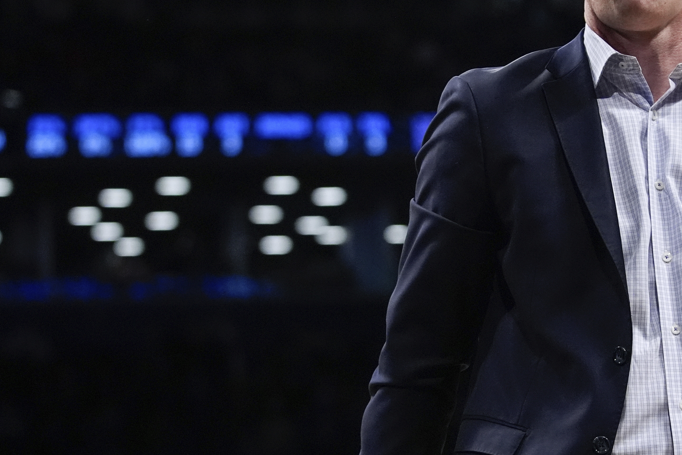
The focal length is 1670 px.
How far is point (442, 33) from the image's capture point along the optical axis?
25201 mm

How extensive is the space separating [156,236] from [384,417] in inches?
922

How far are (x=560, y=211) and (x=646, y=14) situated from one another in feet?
1.20

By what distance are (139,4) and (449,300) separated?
2538 centimetres

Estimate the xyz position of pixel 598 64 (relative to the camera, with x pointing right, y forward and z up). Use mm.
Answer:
(413, 2671, 262)

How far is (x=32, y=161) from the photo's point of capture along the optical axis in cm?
2417

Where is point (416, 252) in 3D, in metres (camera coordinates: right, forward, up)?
(0.12, 2.58, -0.04)

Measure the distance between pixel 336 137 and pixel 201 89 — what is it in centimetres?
214

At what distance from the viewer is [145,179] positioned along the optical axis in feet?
80.8

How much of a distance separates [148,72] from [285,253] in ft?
11.5

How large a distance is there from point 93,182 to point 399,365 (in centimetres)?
2253

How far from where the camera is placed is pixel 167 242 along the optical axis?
25521 mm

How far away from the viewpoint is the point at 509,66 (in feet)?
8.76

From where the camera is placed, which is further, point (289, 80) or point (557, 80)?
point (289, 80)

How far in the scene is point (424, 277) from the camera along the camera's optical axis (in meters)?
2.55

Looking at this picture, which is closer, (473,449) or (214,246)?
(473,449)

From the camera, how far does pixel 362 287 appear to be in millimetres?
25461

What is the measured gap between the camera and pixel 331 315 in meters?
24.3

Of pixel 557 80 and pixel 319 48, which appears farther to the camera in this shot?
pixel 319 48

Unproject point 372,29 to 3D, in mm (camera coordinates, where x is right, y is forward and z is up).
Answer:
(489, 26269, 3086)

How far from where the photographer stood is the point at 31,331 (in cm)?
2402
